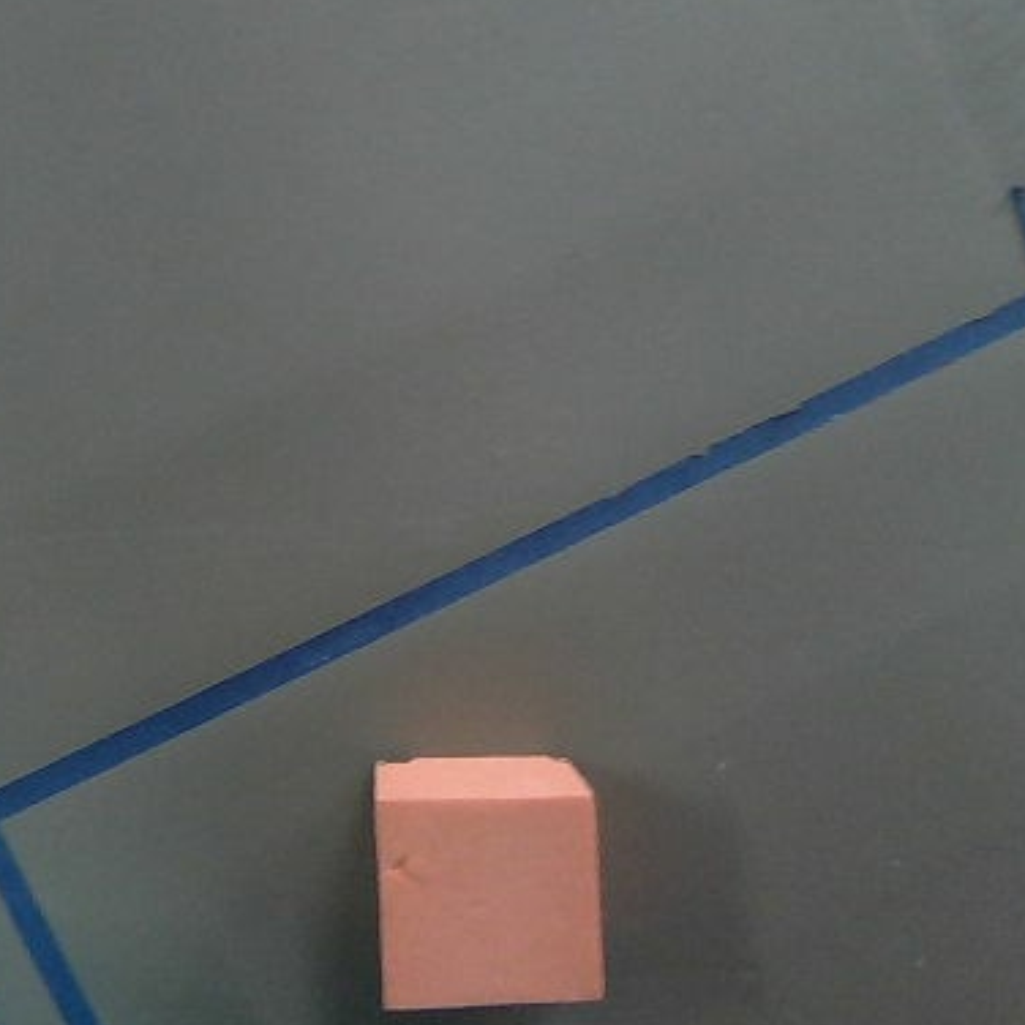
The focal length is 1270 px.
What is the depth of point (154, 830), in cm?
41.3
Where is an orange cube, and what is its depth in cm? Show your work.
Position in the image: (492, 917)
Edges: (381, 885), (598, 875)
Span in the image = √((598 - 381)² + (885 - 875)²) = 217 px
Real span ≈ 6.2 cm
Depth = focal length · real span / span in the image = 1270 · 6.2 / 217 = 36.3 cm
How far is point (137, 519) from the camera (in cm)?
41.2
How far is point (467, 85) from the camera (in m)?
0.416
